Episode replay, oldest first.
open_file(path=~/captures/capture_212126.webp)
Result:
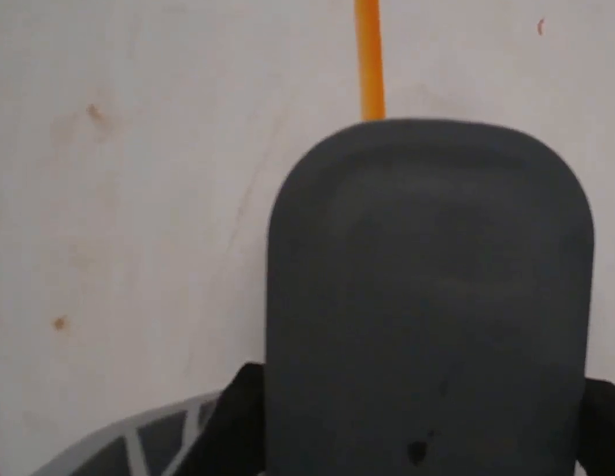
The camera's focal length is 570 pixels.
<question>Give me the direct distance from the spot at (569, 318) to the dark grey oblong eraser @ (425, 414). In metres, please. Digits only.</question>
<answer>0.030</answer>
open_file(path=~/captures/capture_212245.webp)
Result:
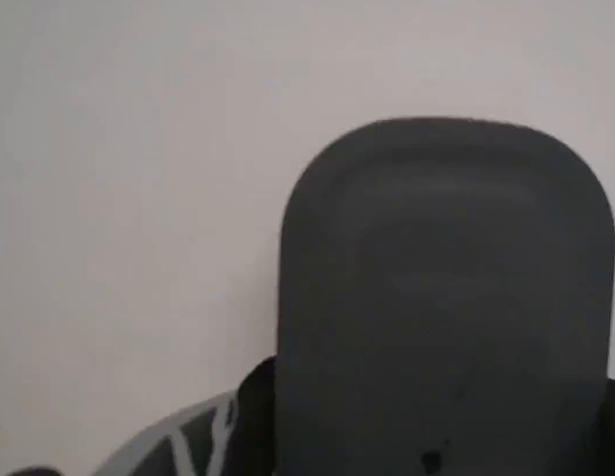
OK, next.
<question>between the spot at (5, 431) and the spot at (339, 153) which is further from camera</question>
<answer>spot at (5, 431)</answer>
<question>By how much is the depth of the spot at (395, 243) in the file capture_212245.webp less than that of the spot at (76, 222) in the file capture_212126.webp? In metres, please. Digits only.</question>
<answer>0.028</answer>
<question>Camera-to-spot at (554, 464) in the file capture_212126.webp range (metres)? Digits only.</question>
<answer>0.092</answer>
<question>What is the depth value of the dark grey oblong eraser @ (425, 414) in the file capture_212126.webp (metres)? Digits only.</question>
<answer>0.091</answer>
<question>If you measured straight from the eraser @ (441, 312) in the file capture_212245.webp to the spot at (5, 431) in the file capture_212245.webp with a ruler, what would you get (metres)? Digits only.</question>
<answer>0.094</answer>
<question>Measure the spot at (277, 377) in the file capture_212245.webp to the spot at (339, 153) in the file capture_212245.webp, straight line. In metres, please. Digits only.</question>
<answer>0.040</answer>
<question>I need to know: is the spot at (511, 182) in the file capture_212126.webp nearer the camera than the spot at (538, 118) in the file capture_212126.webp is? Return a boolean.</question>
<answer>true</answer>
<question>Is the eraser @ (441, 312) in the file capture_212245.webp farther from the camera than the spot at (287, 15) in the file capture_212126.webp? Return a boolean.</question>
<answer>false</answer>
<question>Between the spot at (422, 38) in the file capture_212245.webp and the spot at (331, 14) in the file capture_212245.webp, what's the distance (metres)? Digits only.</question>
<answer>0.017</answer>
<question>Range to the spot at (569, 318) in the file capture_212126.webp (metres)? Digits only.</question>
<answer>0.089</answer>
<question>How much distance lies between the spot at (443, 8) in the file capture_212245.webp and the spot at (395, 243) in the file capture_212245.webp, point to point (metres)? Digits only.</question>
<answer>0.047</answer>
